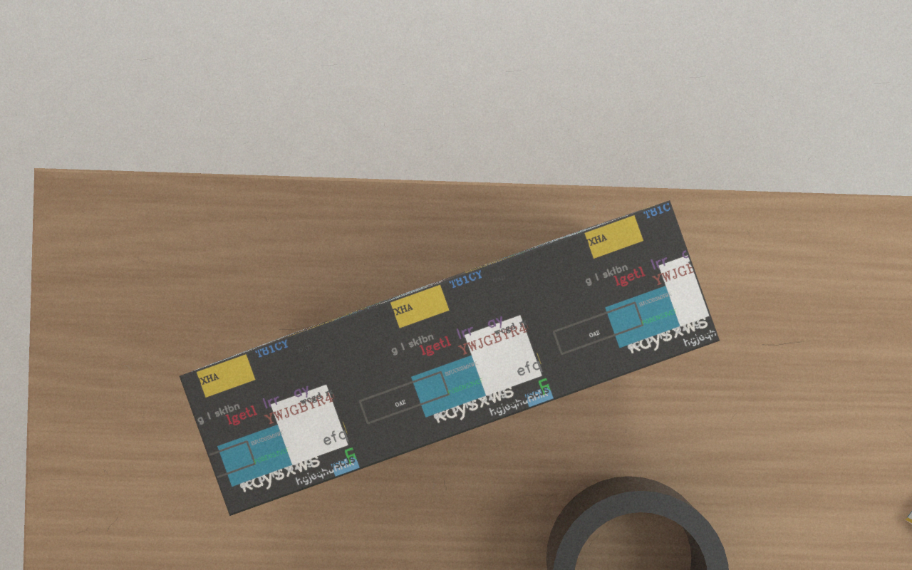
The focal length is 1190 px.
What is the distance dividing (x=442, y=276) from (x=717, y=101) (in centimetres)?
81.5

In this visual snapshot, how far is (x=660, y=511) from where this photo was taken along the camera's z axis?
26.52 inches

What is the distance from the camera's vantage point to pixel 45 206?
720 mm

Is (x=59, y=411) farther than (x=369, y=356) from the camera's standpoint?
Yes

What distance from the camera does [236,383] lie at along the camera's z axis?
449 mm

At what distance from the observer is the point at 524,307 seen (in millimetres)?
449

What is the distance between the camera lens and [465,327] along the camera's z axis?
0.449 m

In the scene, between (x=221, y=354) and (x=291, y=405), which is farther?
(x=221, y=354)

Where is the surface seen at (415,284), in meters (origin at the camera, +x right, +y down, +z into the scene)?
(-0.025, 0.000, 0.720)

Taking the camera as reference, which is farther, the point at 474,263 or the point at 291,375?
the point at 474,263

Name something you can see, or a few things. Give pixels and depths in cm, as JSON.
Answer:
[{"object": "box", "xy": [449, 357], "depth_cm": 44.9}]

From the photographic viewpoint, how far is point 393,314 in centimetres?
44.9

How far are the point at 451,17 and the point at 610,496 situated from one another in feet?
2.906

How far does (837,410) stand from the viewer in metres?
0.721

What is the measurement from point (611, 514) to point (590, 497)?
23 millimetres

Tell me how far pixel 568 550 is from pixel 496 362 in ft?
0.853

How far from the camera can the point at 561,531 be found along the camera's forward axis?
0.689 m

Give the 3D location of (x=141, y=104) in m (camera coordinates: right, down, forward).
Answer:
(-0.380, -0.218, 1.436)
